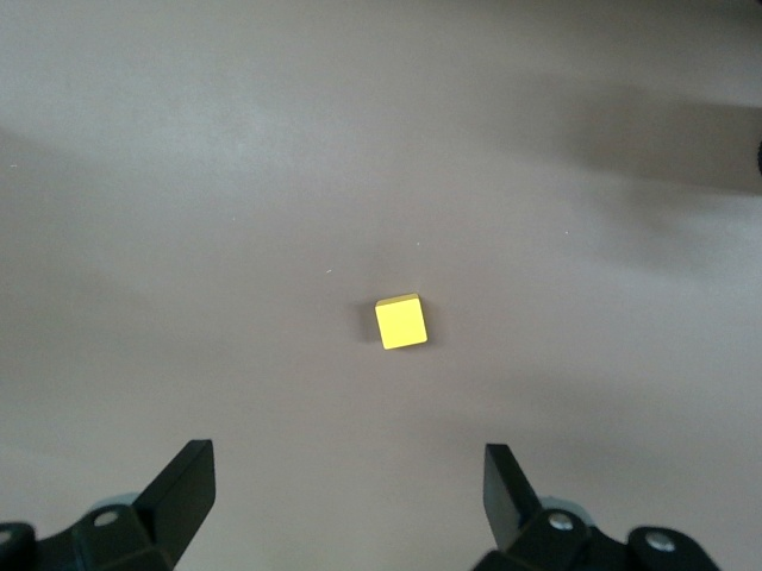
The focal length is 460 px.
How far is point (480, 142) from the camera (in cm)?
53.1
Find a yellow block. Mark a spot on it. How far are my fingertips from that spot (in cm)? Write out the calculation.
Where the fingertips would meet: pixel (353, 454), depth ≈ 16.4 cm
Yellow block: pixel (398, 314), depth ≈ 51.1 cm
Forward = object depth − fingertip depth = 51.1 − 16.4 = 34.7 cm
Right of the fingertips ≈ 2.7 cm
Down from the fingertips ≈ -3.0 cm
Total distance = √(forward² + right² + down²) = √(34.7² + 2.7² + (-3.0)²) = 34.9 cm
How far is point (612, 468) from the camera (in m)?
0.568
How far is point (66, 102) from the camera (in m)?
0.546
